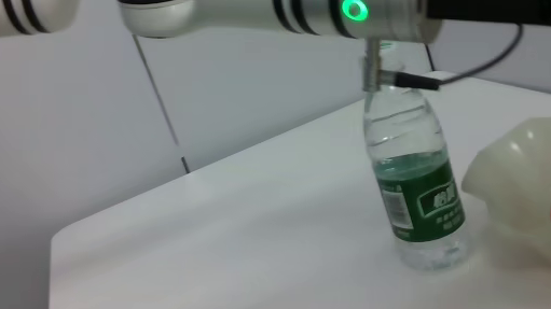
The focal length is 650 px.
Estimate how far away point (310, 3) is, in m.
0.394
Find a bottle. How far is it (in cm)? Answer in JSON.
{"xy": [404, 137], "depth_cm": 48.5}
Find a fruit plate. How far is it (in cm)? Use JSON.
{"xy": [517, 173], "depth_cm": 55.3}
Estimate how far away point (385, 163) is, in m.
0.494
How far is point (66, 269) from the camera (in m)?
0.726
